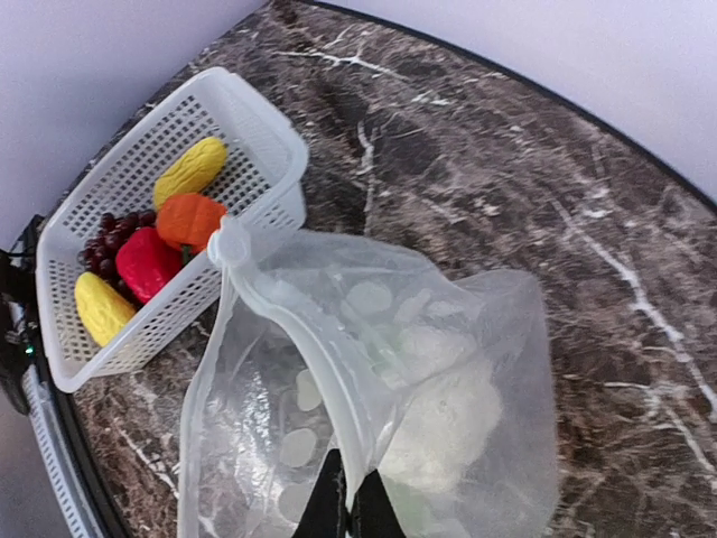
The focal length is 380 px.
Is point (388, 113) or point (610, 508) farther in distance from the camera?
point (388, 113)

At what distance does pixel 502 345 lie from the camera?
272 millimetres

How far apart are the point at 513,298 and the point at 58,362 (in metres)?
0.448

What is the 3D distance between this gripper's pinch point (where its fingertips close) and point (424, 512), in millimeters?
201

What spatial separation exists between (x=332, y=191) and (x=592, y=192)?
0.274 meters

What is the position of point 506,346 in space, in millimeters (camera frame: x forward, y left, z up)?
(272, -121, -59)

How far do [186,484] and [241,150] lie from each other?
1.316 feet

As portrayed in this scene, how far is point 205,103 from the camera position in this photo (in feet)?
1.434

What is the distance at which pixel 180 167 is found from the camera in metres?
0.431

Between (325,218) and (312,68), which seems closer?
(325,218)

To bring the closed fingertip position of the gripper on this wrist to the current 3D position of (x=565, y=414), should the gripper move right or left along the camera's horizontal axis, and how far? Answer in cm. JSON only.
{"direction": "right", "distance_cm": 17.5}

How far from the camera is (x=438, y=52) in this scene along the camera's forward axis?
1.483 feet

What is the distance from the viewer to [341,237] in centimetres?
38.1

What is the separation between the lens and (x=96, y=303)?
361mm

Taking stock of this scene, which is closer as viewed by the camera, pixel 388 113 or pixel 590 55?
pixel 590 55

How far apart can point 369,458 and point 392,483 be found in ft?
0.685

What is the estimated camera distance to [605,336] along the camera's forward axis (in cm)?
27.4

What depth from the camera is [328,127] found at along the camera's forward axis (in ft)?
1.482

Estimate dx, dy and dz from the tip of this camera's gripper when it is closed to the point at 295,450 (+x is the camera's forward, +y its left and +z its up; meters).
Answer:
(0.206, 0.045, -0.101)

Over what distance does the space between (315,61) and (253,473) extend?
538 mm

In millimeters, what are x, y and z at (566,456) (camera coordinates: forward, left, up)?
(250, -176, -150)

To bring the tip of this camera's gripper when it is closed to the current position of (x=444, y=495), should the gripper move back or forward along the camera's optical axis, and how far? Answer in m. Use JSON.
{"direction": "forward", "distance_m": 0.147}

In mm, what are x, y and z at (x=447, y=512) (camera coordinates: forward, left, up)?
(236, -73, -178)

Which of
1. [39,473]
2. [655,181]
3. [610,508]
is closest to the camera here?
[610,508]

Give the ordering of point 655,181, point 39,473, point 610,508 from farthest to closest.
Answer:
point 39,473, point 655,181, point 610,508

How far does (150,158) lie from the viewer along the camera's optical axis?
17.48 inches

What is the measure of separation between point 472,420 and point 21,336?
0.696 metres
